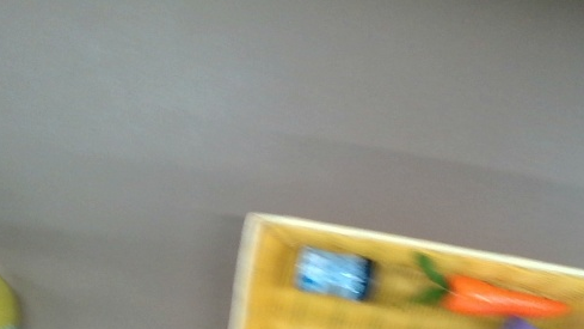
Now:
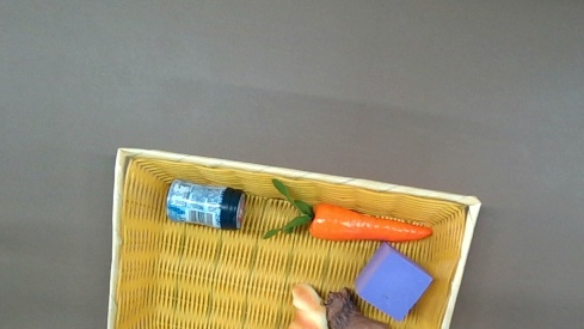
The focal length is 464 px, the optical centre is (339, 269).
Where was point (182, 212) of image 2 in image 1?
[312, 282]
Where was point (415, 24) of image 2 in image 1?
[561, 90]
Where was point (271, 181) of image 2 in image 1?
[412, 253]
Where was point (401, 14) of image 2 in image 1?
[548, 80]
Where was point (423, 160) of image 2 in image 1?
[559, 231]
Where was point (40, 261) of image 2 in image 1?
[137, 323]
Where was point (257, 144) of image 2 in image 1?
[385, 207]
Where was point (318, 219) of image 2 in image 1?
[453, 292]
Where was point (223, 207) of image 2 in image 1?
[358, 279]
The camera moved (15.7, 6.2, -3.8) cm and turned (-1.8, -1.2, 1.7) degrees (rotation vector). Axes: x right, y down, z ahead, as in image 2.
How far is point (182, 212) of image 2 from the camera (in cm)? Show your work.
Same point in image 1: (312, 282)
Lens distortion: small
Without the rotation = (312, 282) rotated by (1.8, 1.2, -1.7) degrees = (322, 268)
Parallax in x = 322 − 182 = 140 px
Pixels from centre = 322 − 339 = -17 px
Depth = (focal length × move right − pixels from centre × move ahead) / parallax = (464 × 15.7 − (-17) × (-3.8)) / 140 = (7284.8 − 64.6) / 140 = 7220.2 / 140 = 51.6 cm
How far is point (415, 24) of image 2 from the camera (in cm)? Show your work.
Same point in image 1: (561, 90)
Lens distortion: small
Without the rotation = (561, 90) rotated by (1.8, 1.2, -1.7) degrees = (570, 64)
Parallax in x = 570 − 415 = 155 px
Pixels from centre = 570 − 339 = 231 px
Depth = (focal length × move right − pixels from centre × move ahead) / parallax = (464 × 15.7 − 231 × (-3.8)) / 155 = (7284.8 − (-877.8)) / 155 = 8162.6 / 155 = 52.7 cm
